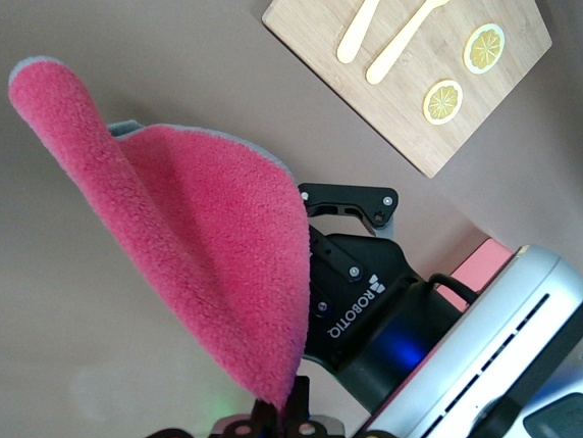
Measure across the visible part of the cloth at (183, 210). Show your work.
True size: about 6.8 cm
Opposite edges: (128, 255), (259, 150)
Apparent size = sqrt((259 - 128)^2 + (255 - 150)^2) = 168 px
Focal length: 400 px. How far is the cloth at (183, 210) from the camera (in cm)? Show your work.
Depth = focal length * true size / apparent size = 400 * 6.8 / 168 = 16.2 cm
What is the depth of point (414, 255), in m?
0.71
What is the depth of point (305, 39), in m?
0.42
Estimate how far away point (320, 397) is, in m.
0.89
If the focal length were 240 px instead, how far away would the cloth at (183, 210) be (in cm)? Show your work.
Depth = focal length * true size / apparent size = 240 * 6.8 / 168 = 9.7 cm
